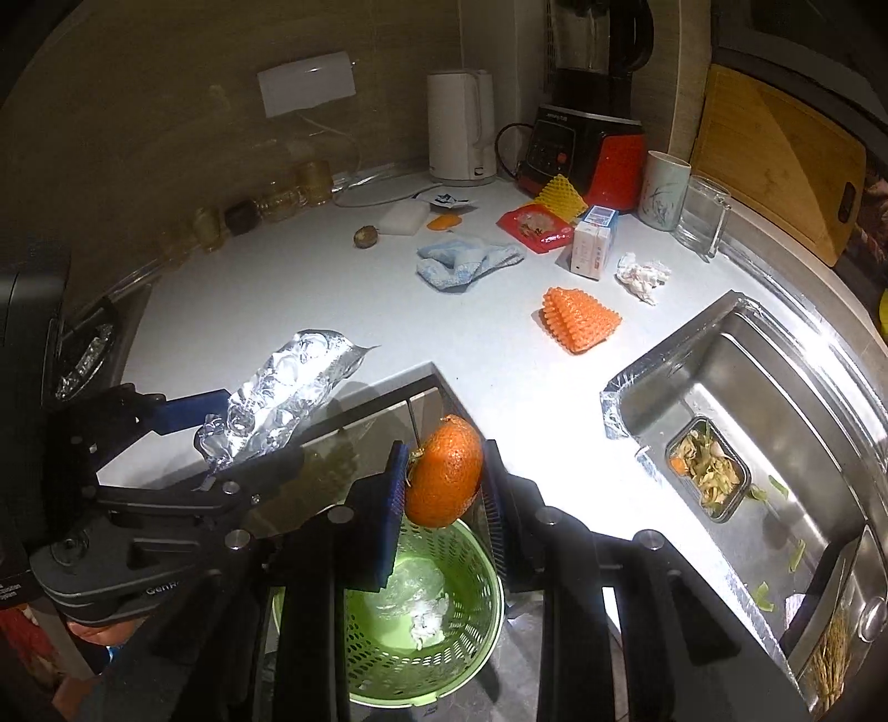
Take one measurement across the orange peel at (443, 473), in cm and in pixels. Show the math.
Physical size: about 2.3 cm
Opposite edges: (418, 458), (476, 494)
Apparent size = sqrt((476 - 418)^2 + (494 - 458)^2) = 68 px
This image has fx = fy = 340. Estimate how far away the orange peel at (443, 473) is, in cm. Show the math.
Distance from the camera = focal length * physical size / apparent size = 340 * 2.3 / 68 = 11.5 cm
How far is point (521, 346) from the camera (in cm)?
32.7
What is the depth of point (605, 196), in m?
0.494
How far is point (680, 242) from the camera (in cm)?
47.3
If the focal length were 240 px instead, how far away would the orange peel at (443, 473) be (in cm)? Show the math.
Distance from the camera = focal length * physical size / apparent size = 240 * 2.3 / 68 = 8.1 cm
